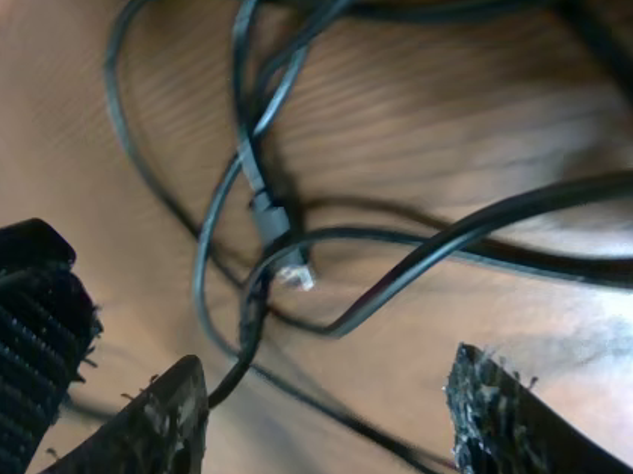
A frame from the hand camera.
The sideways correction needed to align the end effector with the black plug at <272, 213> is 1.6 centimeters to the left.
Straight-line range from the fingertips to the light-coloured plug at <296, 270>: 9.0 centimeters.
The along-axis distance from the fingertips to the black plug at <272, 213> works out to 8.3 centimeters.
